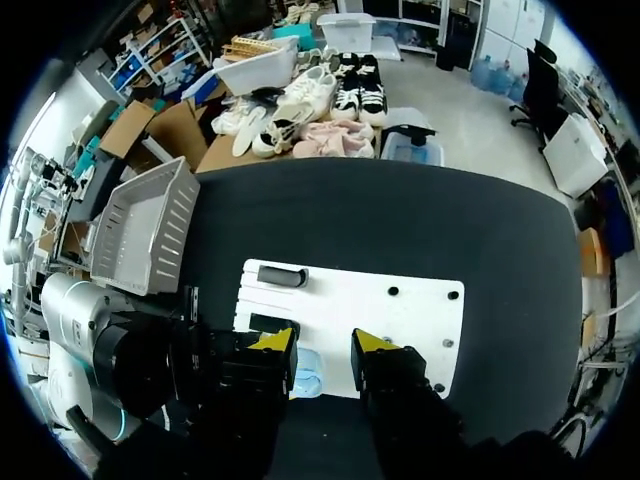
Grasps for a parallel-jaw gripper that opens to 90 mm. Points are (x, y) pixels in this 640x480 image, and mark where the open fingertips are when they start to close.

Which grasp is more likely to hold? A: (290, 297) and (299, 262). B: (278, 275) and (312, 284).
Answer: A

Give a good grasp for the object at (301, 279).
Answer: [[284, 295], [289, 262]]

